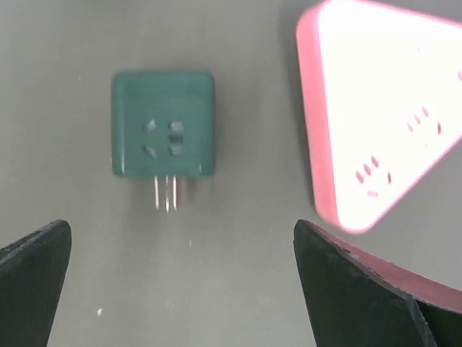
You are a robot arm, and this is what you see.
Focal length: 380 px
Prompt: If the camera image were flipped horizontally, on which side of the pink power strip would the plug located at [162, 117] appear, right or left?
Response: right

Prompt: From the camera's view, which side of the plug should you push, right or left, to slide it toward the pink power strip?
Response: left

